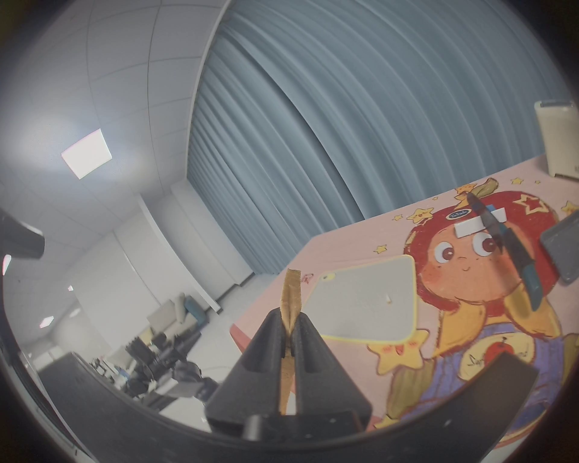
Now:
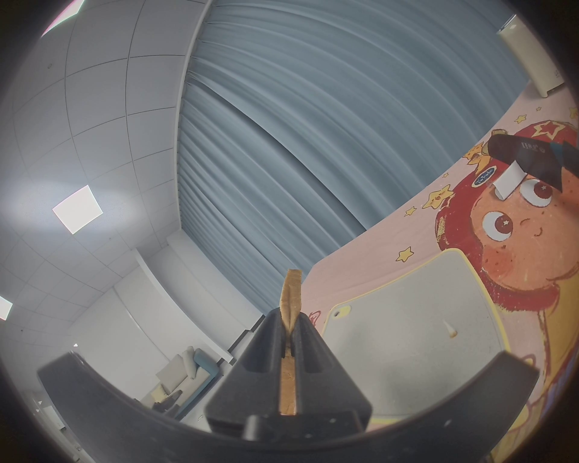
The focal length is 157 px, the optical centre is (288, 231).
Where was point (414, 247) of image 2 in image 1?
[388, 245]
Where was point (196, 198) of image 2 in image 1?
[207, 152]
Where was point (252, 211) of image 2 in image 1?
[263, 174]
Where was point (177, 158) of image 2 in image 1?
[194, 108]
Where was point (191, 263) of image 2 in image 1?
[192, 213]
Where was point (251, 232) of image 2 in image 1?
[258, 194]
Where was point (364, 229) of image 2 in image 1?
[362, 217]
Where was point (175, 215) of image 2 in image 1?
[182, 165]
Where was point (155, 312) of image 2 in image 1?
[152, 256]
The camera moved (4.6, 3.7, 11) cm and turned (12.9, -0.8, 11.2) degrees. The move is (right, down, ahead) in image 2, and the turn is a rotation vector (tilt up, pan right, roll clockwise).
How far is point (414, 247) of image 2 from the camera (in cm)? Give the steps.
In image 1: (388, 245)
Lens distortion: too large to triangulate
Depth ≈ 23.6 cm
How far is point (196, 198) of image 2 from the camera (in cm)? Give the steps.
In image 1: (207, 152)
Lens distortion: too large to triangulate
Depth ≈ 211.6 cm
